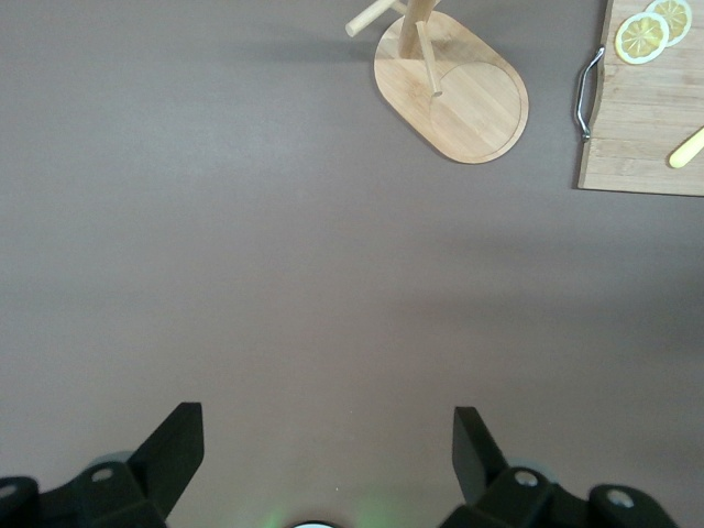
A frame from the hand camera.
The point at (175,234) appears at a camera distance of 59.4 centimetres.
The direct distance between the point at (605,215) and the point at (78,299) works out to 75.4 centimetres.
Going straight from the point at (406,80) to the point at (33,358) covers 67.0 centimetres.
